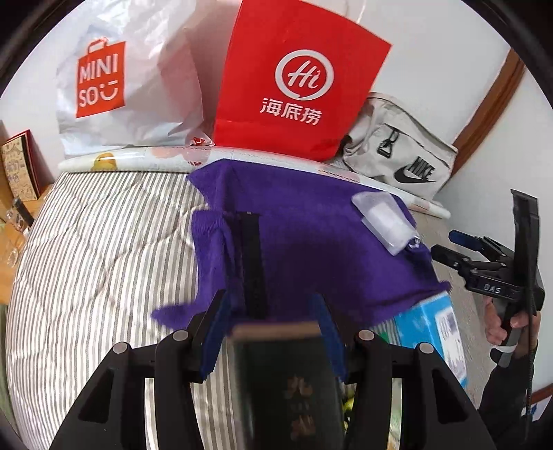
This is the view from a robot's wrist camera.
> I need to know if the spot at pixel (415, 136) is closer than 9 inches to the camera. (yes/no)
No
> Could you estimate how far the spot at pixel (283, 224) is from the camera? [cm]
27.2 centimetres
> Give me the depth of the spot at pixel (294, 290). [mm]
222 millimetres
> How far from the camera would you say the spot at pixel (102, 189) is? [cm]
21.9 centimetres
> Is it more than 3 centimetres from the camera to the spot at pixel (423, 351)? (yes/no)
Yes
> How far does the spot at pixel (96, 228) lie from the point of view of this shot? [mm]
191 millimetres
